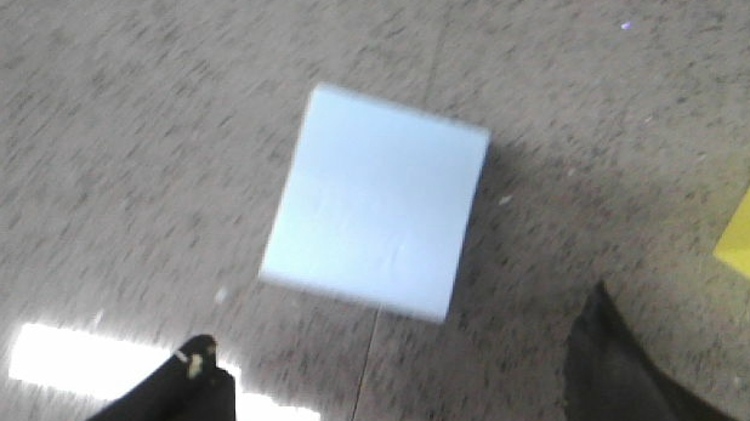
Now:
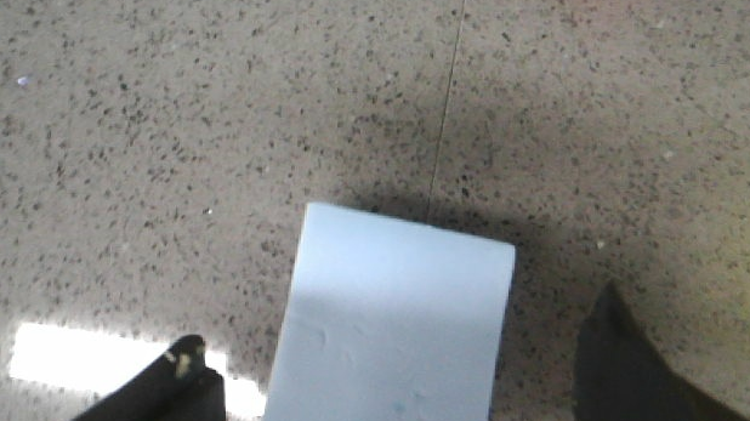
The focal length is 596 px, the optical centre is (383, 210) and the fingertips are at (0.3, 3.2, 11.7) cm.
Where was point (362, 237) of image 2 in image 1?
[358, 122]
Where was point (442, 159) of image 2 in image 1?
[433, 89]
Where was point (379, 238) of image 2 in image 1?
[372, 124]
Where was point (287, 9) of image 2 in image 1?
out of view
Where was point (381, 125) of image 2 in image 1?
[382, 56]
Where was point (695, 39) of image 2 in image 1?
out of view
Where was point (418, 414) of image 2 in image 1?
[395, 264]
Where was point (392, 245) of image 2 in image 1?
[383, 131]
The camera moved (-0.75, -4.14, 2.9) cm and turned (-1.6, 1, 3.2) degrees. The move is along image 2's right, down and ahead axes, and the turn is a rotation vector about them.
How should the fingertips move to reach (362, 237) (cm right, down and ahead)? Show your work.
In image 1: (358, 122)
Lens distortion: small
With the camera's turn undone = (358, 122) rotated by (1.6, -1, -3.2) degrees = (342, 107)
Parallax in y = 107 - 237 = -130 px
Pixels from centre = 107 - 210 = -103 px
Depth = (focal length * move down - pixels from centre * move ahead) / parallax = (596 * (-4.14) - (-103) * 2.9) / (-130) = (-2467.44 - (-298.7)) / (-130) = -2168.74 / (-130) = 16.7 cm
Right of the camera = (x - centre x) * depth / focal length = (362 - 383) * 16.7 / 596 = -0.6 cm
Down from the camera = (y - centre y) * depth / focal length = (237 - 210) * 16.7 / 596 = 0.8 cm
Offset = (right, down, depth) - fingertips = (-0.6, 0.8, 16.7) - (0.3, 3.2, 11.7) = (-0.9, -2.4, 5.0) cm
Between the fingers? no
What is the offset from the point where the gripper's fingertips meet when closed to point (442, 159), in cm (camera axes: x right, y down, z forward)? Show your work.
In image 1: (433, 89)
Lens distortion: small
With the camera's turn undone = (433, 89) rotated by (1.6, -1, -3.2) degrees = (415, 69)
Parallax in y = 69 - 159 = -90 px
Pixels from centre = 69 - 210 = -141 px
Depth = (focal length * move down - pixels from centre * move ahead) / parallax = (596 * (-4.14) - (-141) * 2.9) / (-90) = (-2467.44 - (-408.9)) / (-90) = -2058.54 / (-90) = 22.9 cm
Right of the camera = (x - centre x) * depth / focal length = (442 - 383) * 22.9 / 596 = 2.3 cm
Down from the camera = (y - centre y) * depth / focal length = (159 - 210) * 22.9 / 596 = -2.0 cm
Offset = (right, down, depth) - fingertips = (2.3, -2.0, 22.9) - (0.3, 3.2, 11.7) = (2.0, -5.2, 11.2) cm
Between the fingers? no
